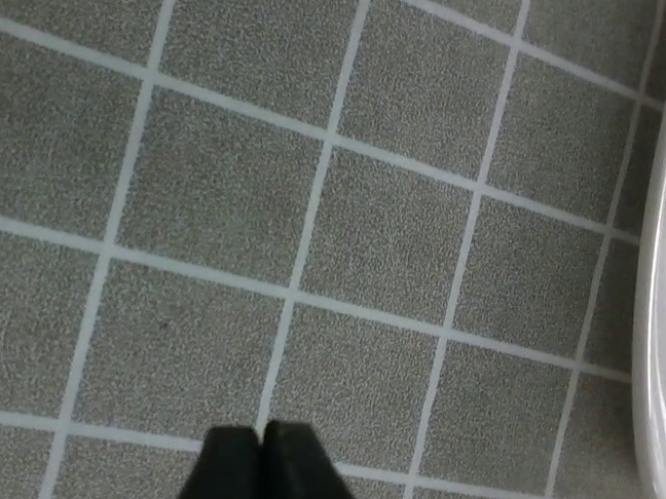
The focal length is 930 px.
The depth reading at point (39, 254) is 19.3 centimetres.
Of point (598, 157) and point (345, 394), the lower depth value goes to point (345, 394).
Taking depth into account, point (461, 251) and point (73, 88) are 11.4 centimetres apart.
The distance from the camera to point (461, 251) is 25.5 centimetres.
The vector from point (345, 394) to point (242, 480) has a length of 14.2 centimetres.
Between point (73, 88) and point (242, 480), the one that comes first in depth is point (242, 480).
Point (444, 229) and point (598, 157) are 5.8 centimetres apart.
